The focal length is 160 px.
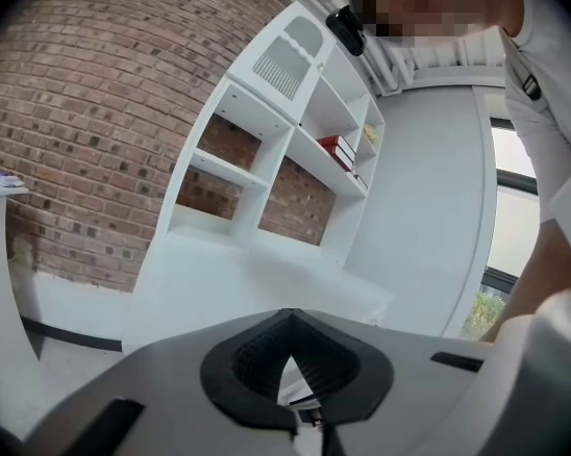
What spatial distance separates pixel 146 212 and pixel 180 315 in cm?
62.0

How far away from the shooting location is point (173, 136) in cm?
53.4

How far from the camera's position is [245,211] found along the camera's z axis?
2.000 feet

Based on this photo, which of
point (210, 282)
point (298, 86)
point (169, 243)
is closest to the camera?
point (210, 282)

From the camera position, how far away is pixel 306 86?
0.494 m

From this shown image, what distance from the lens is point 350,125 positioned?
2.580 feet

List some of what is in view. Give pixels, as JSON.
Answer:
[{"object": "brick wall", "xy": [92, 120]}]

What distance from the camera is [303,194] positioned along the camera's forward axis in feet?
3.394

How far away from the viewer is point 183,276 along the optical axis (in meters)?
0.245

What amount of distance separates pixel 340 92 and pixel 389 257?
1.216 metres

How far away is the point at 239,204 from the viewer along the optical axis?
2.226ft

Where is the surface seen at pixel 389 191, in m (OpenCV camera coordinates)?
(0.837, -0.303, 1.120)

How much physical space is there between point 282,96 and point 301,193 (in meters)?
0.624

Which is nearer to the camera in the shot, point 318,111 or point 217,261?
point 217,261

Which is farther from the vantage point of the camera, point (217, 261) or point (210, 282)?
point (217, 261)

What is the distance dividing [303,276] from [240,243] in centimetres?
26.1

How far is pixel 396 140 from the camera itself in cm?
114.6

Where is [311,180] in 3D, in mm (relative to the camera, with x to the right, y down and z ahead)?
(174, -326, 1047)
